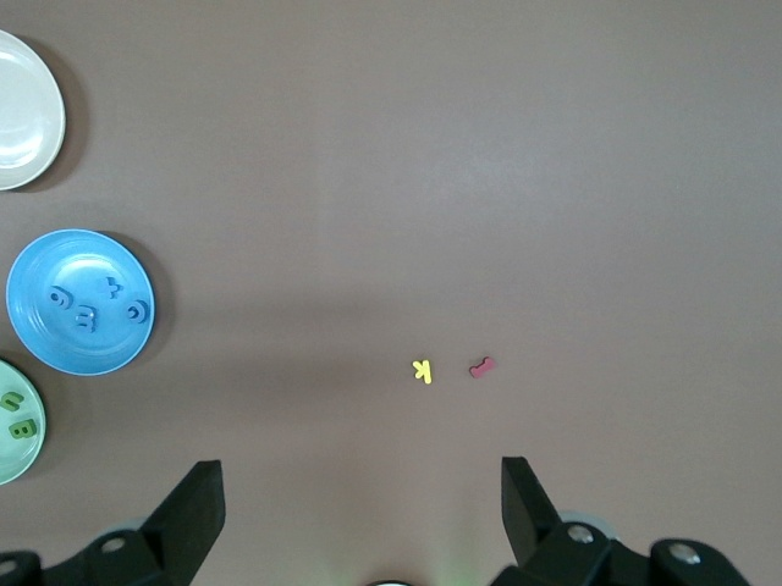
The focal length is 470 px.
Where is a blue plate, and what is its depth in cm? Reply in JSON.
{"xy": [80, 299], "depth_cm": 64.0}
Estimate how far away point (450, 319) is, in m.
0.645
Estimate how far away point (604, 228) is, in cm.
62.5
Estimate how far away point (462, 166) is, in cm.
61.6
